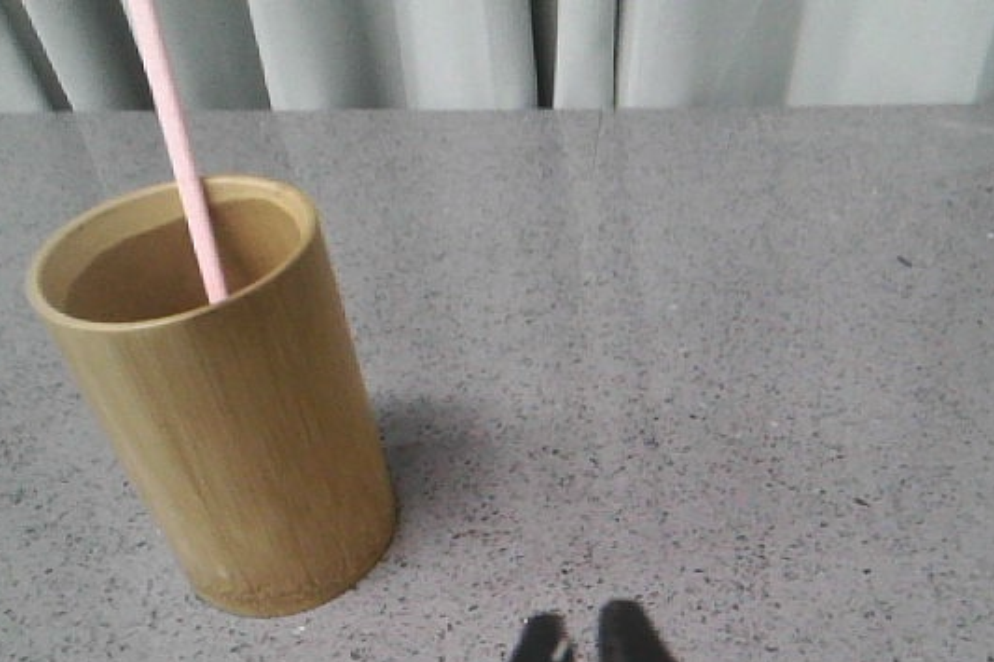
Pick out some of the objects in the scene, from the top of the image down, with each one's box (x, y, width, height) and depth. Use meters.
- pink straw: [129, 0, 99, 304]; 0.265 m
- brown cup: [28, 175, 367, 442]; 0.263 m

